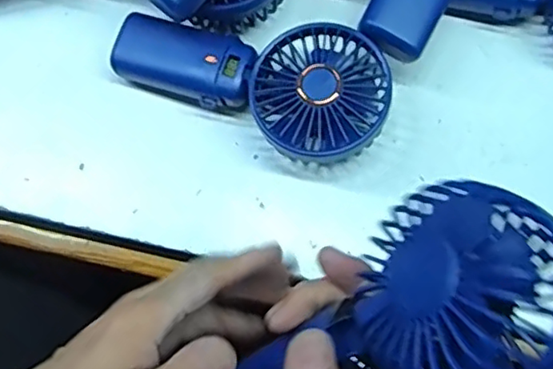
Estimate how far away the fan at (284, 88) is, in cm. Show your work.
Opposite edges: (109, 64), (391, 76)
True size ≈ 18.1 cm
Apparent size = √((391 − 109)² + (76 − 64)²) = 282 px
Focal length ≈ 620 px
Distance = focal length × true size / apparent size = 620 × 18.1 / 282 = 39.8 cm
